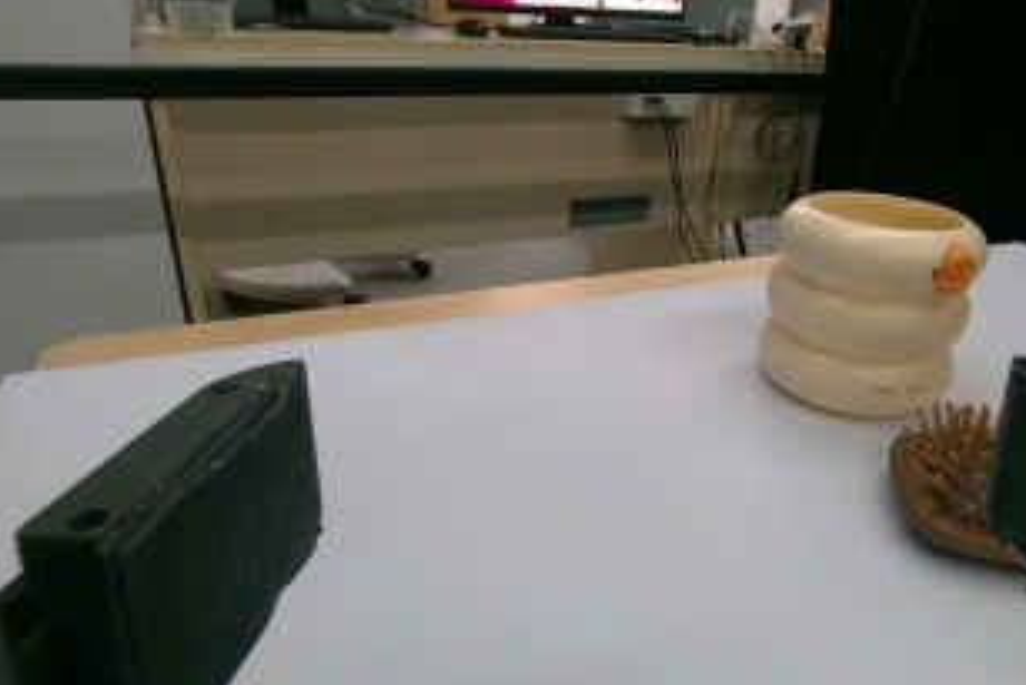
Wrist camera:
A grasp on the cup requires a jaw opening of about 9.8 centimeters.
